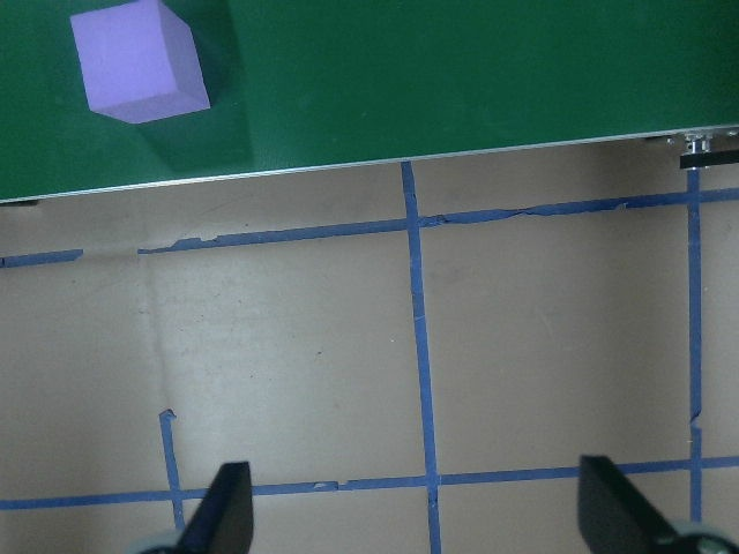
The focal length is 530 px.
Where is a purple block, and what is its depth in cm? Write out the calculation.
Position in the image: (139, 64)
Edges: (82, 74), (196, 49)
Apparent span = √((196 - 82)² + (74 - 49)²) = 117 px
Actual span ≈ 7.8 cm
Distance from the camera = focal length × actual span / apparent span = 530 × 7.8 / 117 = 35.3 cm
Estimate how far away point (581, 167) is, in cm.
45.5
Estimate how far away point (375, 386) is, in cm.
49.0
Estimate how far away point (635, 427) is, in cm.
48.2
